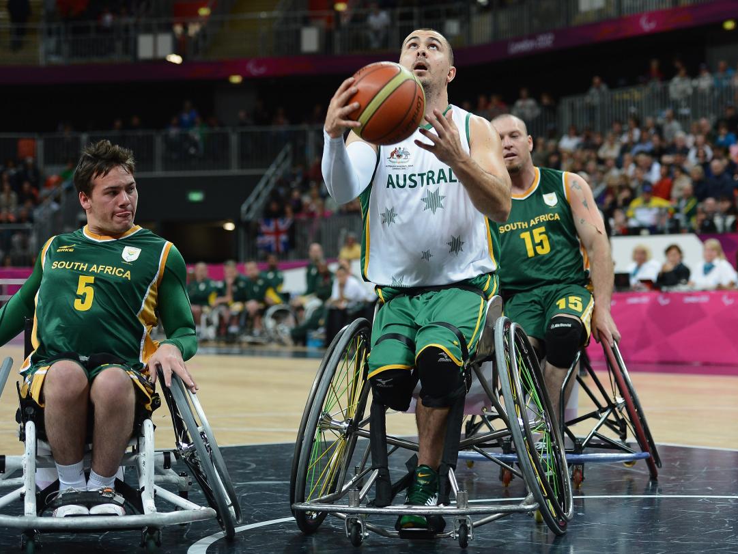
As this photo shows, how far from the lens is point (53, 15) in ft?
103

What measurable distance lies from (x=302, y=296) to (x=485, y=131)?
1552 cm

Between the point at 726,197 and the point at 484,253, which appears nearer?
the point at 484,253

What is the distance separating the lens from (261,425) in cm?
820

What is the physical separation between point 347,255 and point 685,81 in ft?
23.2

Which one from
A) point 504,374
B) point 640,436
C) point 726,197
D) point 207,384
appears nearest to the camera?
point 504,374

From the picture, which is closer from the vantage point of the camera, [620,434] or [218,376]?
[620,434]

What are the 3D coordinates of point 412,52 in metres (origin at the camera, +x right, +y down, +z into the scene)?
(0.18, -0.92, 4.41)

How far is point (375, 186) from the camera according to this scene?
4496mm

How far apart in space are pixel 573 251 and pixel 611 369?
28.9 inches

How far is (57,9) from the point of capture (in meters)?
31.8

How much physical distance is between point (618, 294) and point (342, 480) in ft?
36.5

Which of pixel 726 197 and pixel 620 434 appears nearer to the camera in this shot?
pixel 620 434

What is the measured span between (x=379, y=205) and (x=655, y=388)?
728 centimetres

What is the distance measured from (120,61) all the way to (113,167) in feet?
90.5

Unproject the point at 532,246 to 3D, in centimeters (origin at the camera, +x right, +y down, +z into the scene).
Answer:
(93, -17, 615)

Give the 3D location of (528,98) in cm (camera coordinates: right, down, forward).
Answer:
(407, -458, 2775)

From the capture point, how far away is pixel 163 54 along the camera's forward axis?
30355mm

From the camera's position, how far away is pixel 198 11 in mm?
32763

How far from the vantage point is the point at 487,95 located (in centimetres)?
3045

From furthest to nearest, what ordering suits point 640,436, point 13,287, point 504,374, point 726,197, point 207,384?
point 13,287 → point 726,197 → point 207,384 → point 640,436 → point 504,374

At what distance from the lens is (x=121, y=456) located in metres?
3.99

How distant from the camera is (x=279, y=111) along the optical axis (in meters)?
30.0
